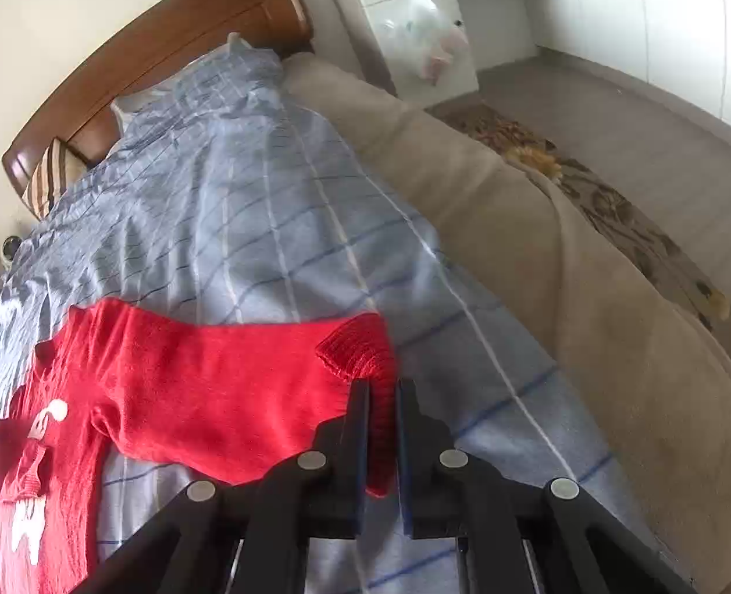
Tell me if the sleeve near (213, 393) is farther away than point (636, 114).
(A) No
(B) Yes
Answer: A
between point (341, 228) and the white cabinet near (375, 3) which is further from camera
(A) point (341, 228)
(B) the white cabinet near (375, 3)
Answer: B
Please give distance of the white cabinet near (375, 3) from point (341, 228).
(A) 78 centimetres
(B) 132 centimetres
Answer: B
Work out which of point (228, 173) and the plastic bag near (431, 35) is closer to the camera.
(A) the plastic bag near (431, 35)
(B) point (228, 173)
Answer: B
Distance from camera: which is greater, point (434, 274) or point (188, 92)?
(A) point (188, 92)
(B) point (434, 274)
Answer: A
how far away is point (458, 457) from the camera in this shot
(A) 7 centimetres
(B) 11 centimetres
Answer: A
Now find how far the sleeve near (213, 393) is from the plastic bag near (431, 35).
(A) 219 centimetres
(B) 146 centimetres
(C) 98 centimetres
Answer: B
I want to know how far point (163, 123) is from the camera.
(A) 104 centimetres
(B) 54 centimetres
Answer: A
